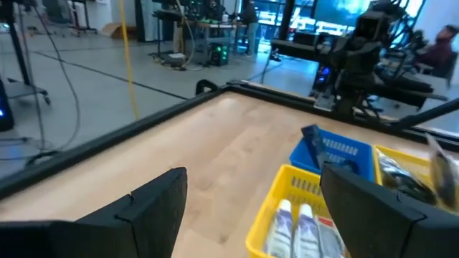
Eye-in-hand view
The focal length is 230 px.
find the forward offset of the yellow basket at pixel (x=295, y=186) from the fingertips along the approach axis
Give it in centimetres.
About 17.8cm, forward only.
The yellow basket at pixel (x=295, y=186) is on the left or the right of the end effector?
Going by the photo, right.
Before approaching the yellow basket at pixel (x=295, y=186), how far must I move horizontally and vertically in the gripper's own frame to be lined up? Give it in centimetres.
The gripper should go 7.8cm to the right and 12.5cm down.
